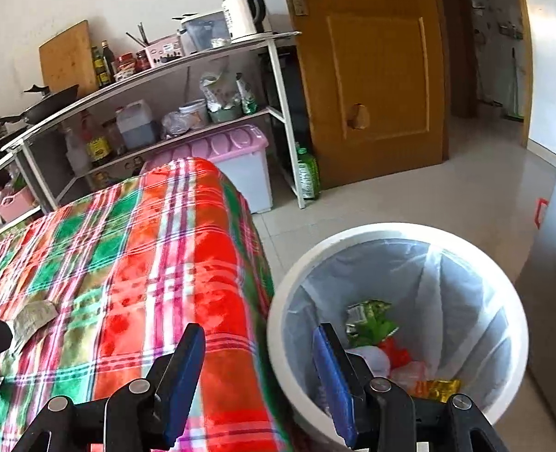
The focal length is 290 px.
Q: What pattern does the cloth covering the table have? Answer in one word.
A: plaid
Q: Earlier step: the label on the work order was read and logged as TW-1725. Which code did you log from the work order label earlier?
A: The code I logged from the work order label was TW-1725.
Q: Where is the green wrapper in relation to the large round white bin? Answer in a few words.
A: inside the bin
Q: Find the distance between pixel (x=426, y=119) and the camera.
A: From the viewpoint of this photo, pixel (x=426, y=119) is 123.5 cm away.
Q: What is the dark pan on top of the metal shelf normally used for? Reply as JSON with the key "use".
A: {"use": "cooking food"}
